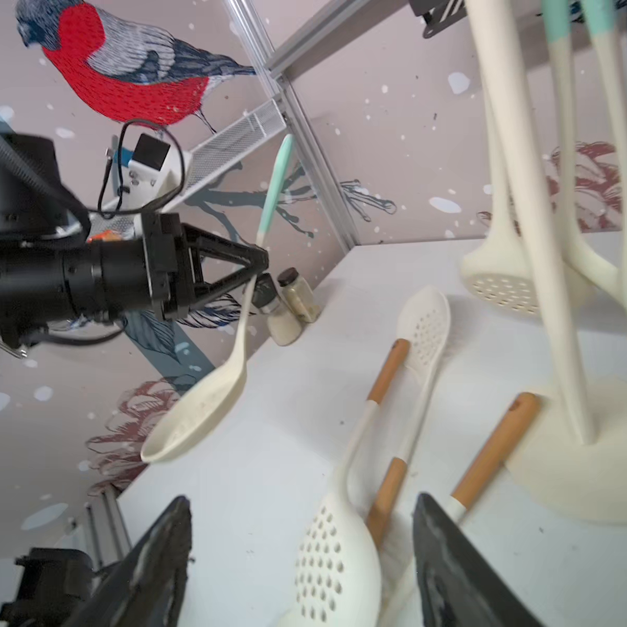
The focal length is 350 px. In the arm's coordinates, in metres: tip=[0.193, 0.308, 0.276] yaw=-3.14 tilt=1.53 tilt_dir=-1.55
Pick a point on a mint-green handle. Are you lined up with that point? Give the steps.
Mint-green handle: at (601, 27)
Going straight down, the gripper lands: below the picture
Offset right in the picture ≈ 0.173 m
Offset up in the picture ≈ 0.137 m
Picture right, in the arm's axes = (cos(yaw), sin(yaw)) = (cos(-3.14), sin(-3.14)) = (-1.000, -0.002)
Picture up, in the arm's axes = (-sin(yaw), cos(yaw)) = (0.002, -1.000)
Move = offset right × picture right + offset up × picture up = 0.173 × (-1.000, -0.002) + 0.137 × (0.002, -1.000) = (-0.173, -0.137) m
New position = tip + move = (0.193, 0.308) + (-0.173, -0.137) = (0.020, 0.171) m
Distance to move = √((-0.173)² + (-0.137)²) = 0.221 m
Lined up (within 0.02 m)? 0.221 ≥ 0.02, so no
